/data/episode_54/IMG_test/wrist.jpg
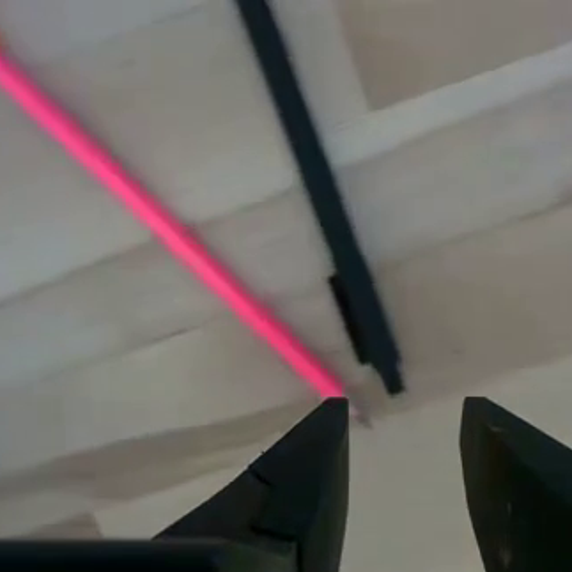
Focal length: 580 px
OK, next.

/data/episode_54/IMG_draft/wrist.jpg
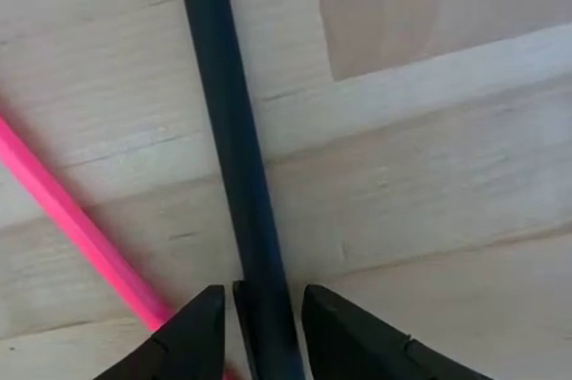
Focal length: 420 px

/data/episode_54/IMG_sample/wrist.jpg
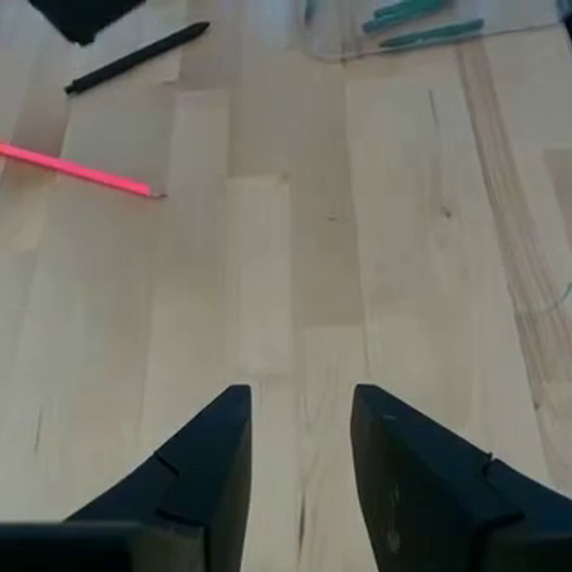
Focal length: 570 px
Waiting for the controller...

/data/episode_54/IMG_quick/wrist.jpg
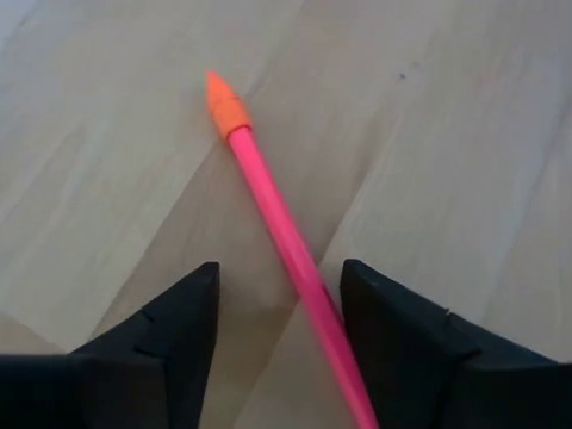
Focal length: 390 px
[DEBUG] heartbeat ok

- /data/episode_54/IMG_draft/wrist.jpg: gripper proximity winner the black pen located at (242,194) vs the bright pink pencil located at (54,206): The black pen
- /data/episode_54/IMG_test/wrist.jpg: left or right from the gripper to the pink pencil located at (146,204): Left
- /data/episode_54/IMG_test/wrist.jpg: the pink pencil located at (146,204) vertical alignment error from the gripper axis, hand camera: Up: 3 centimeters
